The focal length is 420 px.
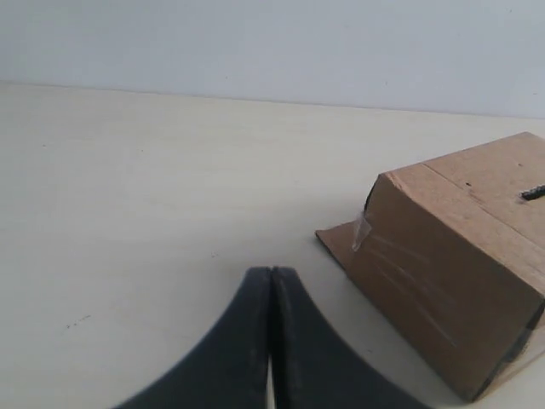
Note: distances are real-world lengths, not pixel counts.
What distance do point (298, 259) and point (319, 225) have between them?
0.184 feet

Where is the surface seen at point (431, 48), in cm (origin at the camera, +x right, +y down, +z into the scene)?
(24.1, -20.5, 63.5)

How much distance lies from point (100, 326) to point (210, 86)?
0.435 metres

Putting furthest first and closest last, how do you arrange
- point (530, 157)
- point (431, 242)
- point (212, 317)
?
point (530, 157)
point (212, 317)
point (431, 242)

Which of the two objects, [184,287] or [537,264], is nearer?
[537,264]

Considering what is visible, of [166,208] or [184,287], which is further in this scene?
[166,208]

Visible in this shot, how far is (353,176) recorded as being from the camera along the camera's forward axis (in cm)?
50.7

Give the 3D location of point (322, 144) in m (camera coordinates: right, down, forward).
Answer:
(0.070, -0.056, 0.568)

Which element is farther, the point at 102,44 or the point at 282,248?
the point at 102,44

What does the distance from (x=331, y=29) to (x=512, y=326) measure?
48.3 cm

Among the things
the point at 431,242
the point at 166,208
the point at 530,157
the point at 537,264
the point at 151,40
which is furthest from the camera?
the point at 151,40

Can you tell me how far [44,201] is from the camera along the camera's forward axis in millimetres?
420

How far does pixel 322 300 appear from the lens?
1.130ft

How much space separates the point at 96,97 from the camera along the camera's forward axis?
0.630m

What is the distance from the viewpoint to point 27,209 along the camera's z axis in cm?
40.8

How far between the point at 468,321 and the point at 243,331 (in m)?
0.230

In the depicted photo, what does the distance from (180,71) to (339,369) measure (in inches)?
24.59

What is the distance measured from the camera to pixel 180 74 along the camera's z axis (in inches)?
25.34

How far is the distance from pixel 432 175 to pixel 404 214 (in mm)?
46

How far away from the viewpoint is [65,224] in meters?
0.395

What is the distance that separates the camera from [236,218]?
1.385ft

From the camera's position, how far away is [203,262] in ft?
1.213

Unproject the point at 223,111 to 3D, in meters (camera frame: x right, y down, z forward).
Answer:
(-0.071, -0.111, 0.628)
